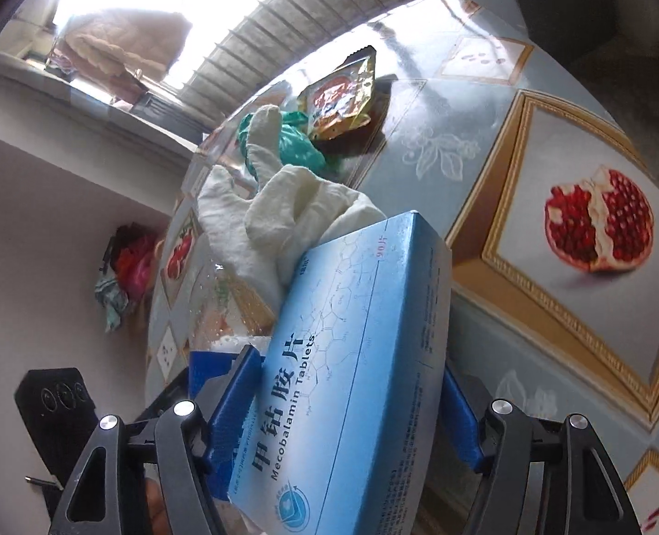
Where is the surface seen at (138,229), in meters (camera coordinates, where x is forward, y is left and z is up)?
(1.032, 0.837, 0.175)

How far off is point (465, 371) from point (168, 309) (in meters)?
0.389

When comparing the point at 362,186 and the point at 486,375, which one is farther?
the point at 362,186

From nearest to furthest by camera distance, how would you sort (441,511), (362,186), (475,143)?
(441,511) → (475,143) → (362,186)

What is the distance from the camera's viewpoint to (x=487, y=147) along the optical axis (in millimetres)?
128

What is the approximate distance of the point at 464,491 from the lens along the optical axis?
0.277 ft

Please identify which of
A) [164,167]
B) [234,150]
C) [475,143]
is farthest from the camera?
[164,167]

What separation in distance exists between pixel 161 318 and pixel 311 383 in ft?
1.255

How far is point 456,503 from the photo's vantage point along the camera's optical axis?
8.4 cm

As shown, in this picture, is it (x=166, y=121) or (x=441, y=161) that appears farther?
(x=166, y=121)

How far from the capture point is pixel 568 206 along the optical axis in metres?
0.093

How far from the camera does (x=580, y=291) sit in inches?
3.23

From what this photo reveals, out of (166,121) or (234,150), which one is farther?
(166,121)

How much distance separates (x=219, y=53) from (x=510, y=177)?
2.158 meters

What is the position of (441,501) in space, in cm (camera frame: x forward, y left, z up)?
(8.8, -4.9, -10.6)

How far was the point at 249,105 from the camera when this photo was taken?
0.432m

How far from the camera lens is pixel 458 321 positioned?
0.116 m

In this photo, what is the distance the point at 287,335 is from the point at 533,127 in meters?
0.165

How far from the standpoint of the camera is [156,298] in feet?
1.366

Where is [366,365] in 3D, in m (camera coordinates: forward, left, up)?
(0.077, -0.011, -0.028)

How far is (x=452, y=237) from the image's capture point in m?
0.129

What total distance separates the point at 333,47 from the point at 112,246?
117.2 centimetres

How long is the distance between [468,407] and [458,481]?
0.058m
